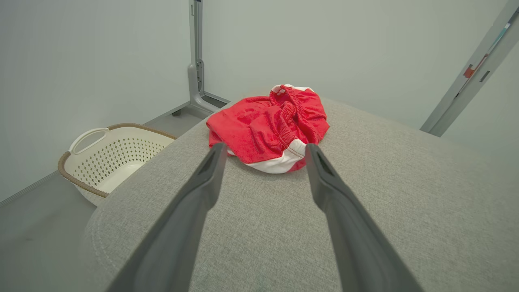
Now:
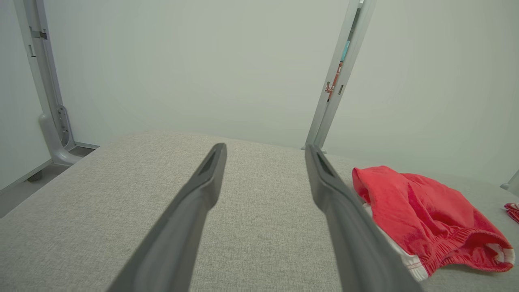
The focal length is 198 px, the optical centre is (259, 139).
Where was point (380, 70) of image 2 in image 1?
out of view
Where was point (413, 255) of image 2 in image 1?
out of view
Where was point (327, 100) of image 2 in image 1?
[463, 86]
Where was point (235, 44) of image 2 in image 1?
[370, 12]
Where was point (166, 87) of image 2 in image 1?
[288, 52]
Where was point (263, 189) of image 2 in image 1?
[397, 152]
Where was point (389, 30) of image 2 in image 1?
out of view
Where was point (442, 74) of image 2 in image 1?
out of view
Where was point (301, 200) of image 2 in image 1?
[437, 171]
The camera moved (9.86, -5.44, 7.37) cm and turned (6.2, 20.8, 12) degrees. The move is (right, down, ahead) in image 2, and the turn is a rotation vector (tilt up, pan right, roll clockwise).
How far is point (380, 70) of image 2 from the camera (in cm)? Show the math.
Match in image 1: out of view, so can't triangulate
Estimated depth ≈ 67.6 cm
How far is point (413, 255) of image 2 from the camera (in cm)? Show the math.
Match in image 1: out of view, so can't triangulate
Estimated depth ≈ 21.3 cm
